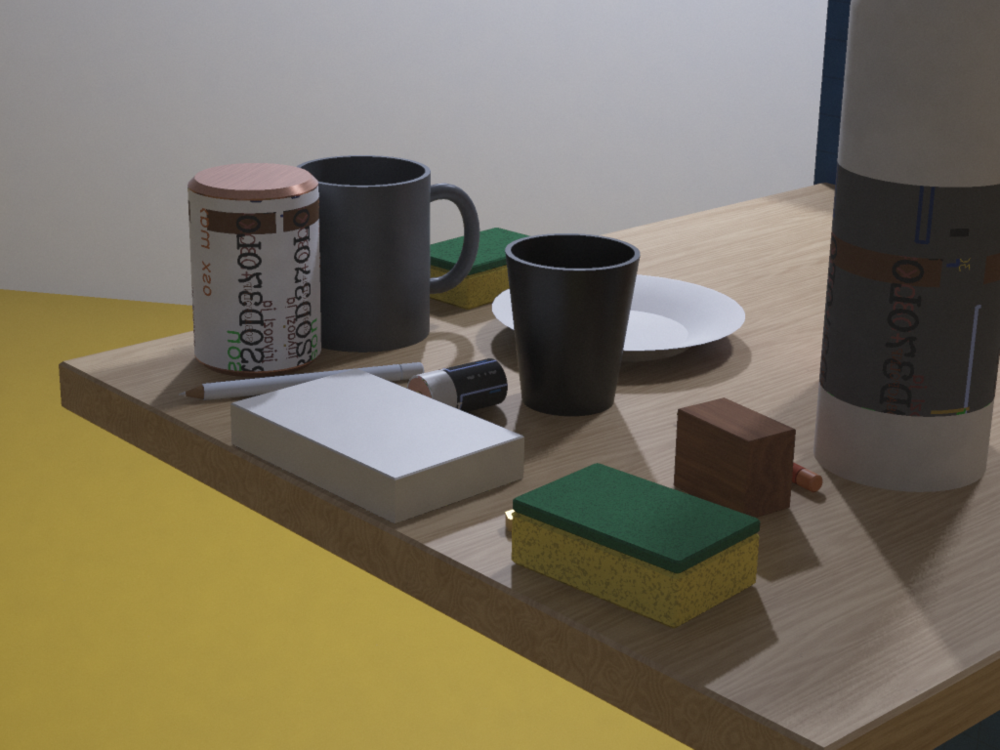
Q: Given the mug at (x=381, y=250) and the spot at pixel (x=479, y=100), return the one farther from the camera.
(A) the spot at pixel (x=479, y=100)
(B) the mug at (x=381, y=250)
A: (A)
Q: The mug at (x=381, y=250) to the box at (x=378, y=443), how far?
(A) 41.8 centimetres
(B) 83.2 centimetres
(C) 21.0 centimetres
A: (C)
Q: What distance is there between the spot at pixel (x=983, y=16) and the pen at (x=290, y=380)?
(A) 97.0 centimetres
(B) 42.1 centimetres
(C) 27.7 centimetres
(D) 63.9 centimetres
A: (B)
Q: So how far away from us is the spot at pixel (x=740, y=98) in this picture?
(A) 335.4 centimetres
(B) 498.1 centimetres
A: (A)
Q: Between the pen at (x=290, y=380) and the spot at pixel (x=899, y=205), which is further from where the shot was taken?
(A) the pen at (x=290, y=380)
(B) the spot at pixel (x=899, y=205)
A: (A)
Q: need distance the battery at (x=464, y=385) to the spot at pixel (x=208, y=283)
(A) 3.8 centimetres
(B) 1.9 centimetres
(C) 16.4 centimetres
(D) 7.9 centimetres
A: (C)
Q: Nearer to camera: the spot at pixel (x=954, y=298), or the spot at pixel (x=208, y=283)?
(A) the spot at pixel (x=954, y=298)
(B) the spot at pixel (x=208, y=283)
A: (A)
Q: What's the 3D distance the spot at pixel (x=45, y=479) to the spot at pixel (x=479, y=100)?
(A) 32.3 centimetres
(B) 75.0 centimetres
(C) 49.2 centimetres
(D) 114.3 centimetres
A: (D)
